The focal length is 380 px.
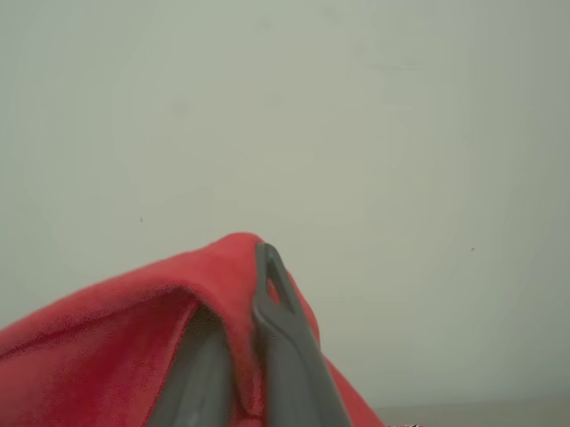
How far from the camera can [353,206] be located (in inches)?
24.63

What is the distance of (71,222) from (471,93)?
26.32 inches

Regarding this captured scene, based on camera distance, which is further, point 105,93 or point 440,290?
point 440,290

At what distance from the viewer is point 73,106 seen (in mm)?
553

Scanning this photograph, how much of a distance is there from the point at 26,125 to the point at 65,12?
0.179 metres

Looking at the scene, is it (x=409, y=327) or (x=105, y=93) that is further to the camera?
(x=409, y=327)

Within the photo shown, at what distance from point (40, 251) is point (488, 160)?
745 mm

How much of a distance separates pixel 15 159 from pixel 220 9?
390 millimetres

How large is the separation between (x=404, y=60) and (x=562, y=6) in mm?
272

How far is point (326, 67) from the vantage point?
1.907ft

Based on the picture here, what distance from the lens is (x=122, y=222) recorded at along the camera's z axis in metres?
0.589

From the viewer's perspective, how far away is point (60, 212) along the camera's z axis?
22.67 inches

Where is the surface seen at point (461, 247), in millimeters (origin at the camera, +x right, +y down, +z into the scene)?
(298, 59, 655)

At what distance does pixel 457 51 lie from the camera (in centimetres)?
59.8

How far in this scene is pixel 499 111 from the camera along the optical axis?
0.624m

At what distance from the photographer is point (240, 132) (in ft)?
1.925

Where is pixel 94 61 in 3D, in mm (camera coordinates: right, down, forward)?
(-285, -227, 543)

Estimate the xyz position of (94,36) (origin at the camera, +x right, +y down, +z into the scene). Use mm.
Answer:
(-282, -261, 536)

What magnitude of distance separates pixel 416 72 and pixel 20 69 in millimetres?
603

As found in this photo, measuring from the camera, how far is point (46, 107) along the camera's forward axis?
0.549m
